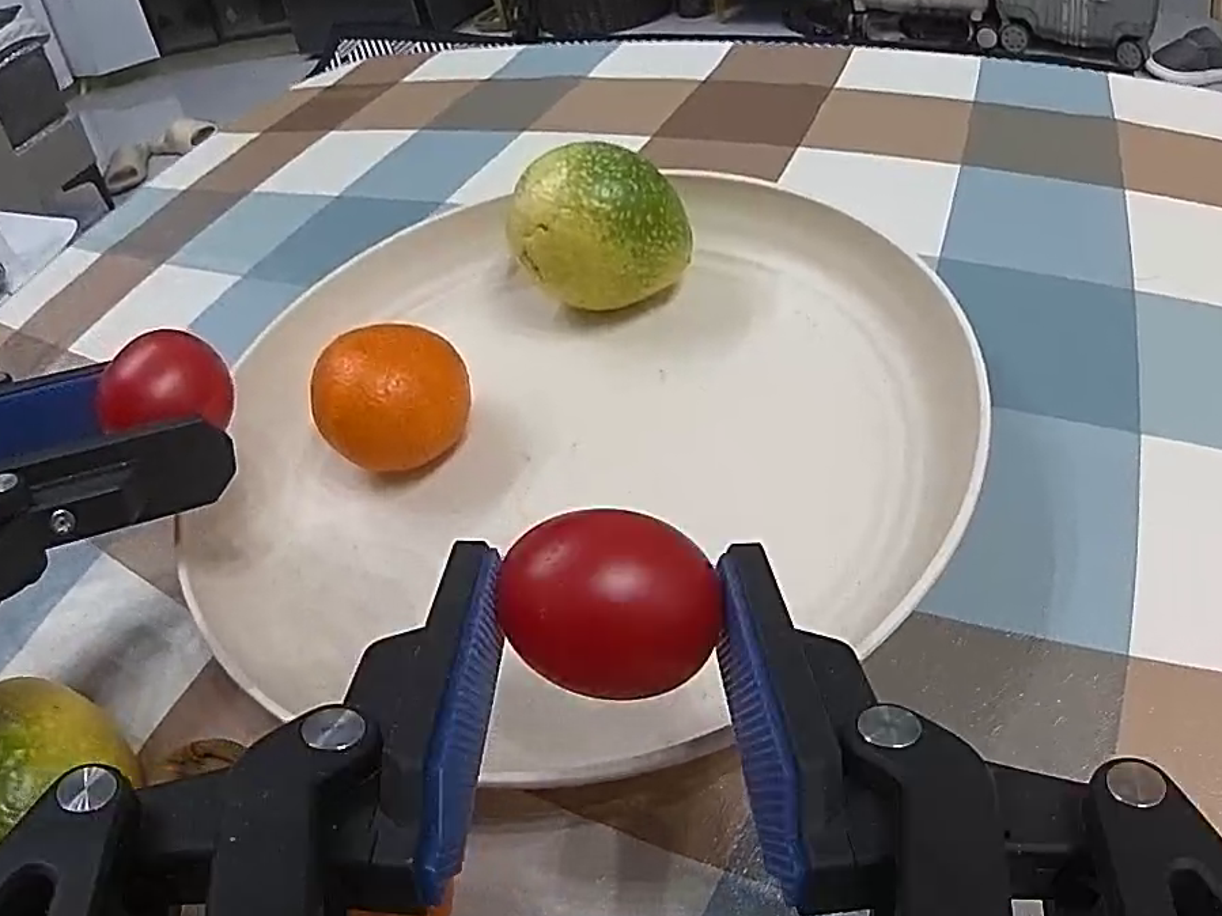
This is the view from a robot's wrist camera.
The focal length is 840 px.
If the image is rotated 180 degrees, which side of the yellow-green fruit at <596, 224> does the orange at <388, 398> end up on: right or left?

Right

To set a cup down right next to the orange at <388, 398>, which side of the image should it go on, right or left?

Left

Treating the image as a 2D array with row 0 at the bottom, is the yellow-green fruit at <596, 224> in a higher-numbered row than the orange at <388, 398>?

Yes

